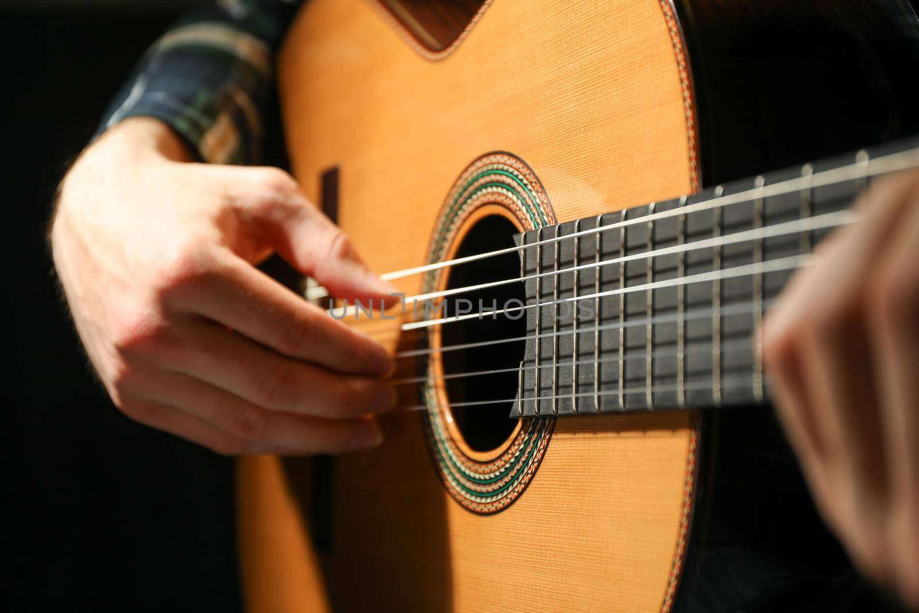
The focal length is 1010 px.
### Quick question, how long is the guitar soundhole, in centimeters? Roughly is fine. Spell it out.
Eight centimetres.

### How far off is the guitar soundhole from whoever took this picture, in centimeters? Roughly is fine. Spell it out.
Thirty-seven centimetres.

